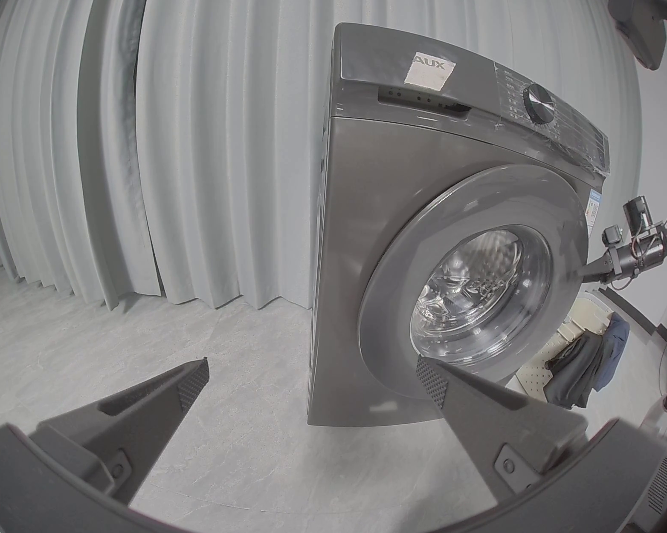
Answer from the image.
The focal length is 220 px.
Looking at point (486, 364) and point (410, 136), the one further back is point (486, 364).
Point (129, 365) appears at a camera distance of 0.571 m.
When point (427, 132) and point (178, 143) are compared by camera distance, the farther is point (178, 143).
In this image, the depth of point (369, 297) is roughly 0.303 m.
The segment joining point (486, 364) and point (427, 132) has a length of 0.468 m.
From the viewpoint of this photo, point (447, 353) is 0.439 m away.
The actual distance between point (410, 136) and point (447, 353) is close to 0.424 m.
